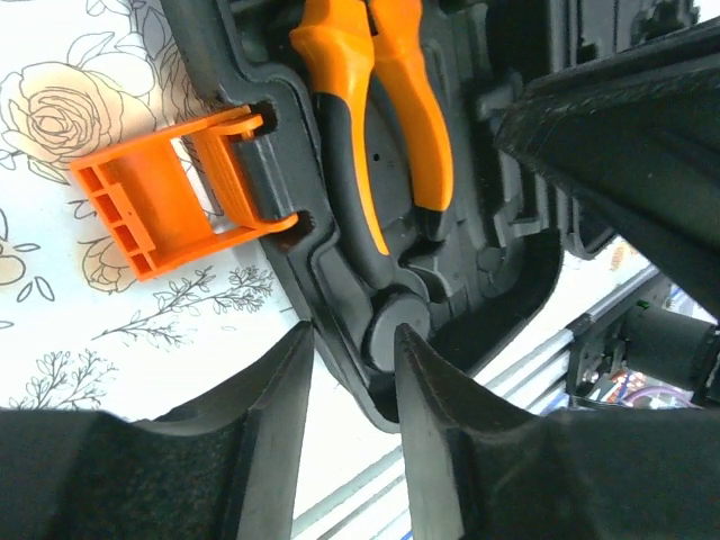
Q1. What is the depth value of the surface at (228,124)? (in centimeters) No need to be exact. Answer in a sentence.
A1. From the lens, the surface at (228,124) is about 11 centimeters away.

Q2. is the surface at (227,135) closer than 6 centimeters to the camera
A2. no

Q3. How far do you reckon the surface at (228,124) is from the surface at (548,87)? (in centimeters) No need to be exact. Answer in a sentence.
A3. The distance of the surface at (228,124) from the surface at (548,87) is about 9 centimeters.

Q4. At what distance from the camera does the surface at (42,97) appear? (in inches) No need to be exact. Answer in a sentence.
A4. The estimated depth of the surface at (42,97) from the camera is 4 inches.

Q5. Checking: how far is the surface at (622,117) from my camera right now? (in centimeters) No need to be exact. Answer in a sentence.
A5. The z-distance from the camera to the surface at (622,117) is 10 centimeters.

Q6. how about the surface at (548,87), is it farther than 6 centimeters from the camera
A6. yes

